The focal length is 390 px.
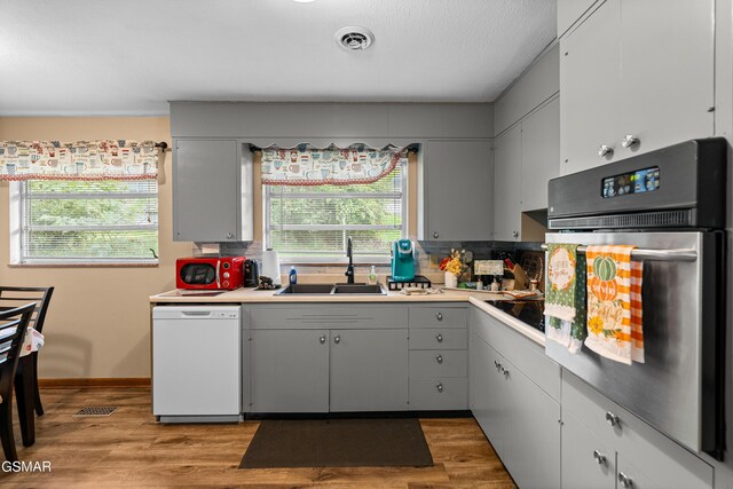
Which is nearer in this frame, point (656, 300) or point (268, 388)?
point (656, 300)

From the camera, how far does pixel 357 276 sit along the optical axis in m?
3.30

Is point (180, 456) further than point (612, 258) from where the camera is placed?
Yes

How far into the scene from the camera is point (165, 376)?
2.57 m

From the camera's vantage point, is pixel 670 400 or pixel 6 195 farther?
pixel 6 195

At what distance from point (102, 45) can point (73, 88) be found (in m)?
0.86

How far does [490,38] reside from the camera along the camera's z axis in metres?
2.10

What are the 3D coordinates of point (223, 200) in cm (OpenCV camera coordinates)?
(-109, -33, 296)

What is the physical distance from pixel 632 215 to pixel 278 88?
238 centimetres

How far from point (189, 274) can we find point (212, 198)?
0.59m

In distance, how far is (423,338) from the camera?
2654 mm

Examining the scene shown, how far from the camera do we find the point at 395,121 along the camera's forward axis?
9.75 feet

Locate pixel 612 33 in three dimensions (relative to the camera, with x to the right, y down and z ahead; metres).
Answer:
(0.73, -0.63, 1.15)

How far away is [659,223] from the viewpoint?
37.0 inches

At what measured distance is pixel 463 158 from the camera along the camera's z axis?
2996 millimetres

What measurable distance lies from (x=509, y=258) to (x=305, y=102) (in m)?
1.99

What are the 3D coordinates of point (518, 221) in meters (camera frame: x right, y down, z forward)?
(1.01, -0.15, 2.58)

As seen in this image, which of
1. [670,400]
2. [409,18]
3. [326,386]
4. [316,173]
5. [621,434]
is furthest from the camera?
[316,173]

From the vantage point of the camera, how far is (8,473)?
6.85 feet

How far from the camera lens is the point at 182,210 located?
116 inches

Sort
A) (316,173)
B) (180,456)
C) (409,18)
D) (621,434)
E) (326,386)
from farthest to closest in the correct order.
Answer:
(316,173) → (326,386) → (180,456) → (409,18) → (621,434)

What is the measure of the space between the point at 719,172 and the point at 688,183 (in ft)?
0.17

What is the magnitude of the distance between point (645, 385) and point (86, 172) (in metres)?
3.95
